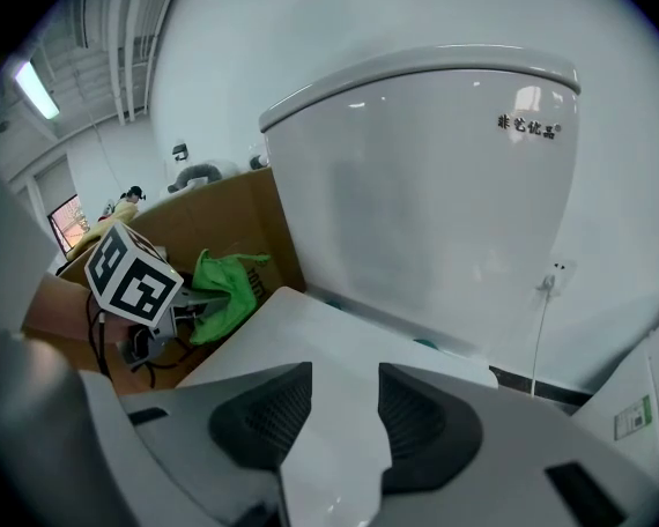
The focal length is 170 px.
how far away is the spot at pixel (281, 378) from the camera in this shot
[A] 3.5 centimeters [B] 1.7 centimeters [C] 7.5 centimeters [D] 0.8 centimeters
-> [C]
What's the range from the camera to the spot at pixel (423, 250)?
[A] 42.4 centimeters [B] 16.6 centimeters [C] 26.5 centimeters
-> [B]
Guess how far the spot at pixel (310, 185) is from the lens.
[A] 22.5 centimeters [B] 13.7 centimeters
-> [A]
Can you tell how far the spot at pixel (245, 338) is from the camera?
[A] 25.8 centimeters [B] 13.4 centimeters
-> [A]
